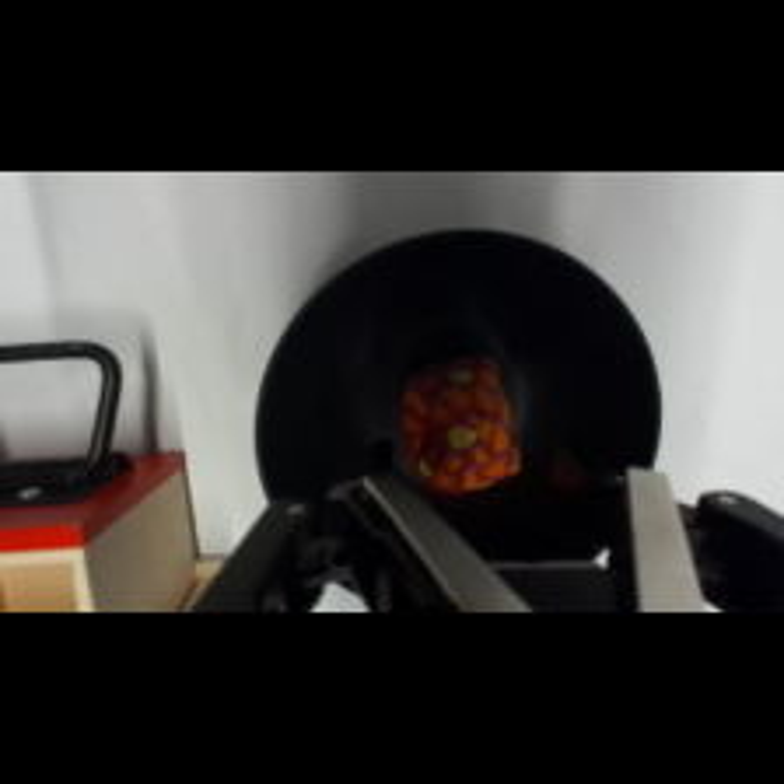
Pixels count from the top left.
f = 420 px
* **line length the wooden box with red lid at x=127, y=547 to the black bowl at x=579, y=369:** 22.3 centimeters
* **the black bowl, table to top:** 5.9 centimeters
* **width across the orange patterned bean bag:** 5.2 centimeters
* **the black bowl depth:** 21.0 centimeters
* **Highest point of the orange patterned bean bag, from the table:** 3.4 centimeters
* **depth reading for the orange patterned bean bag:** 21.2 centimeters
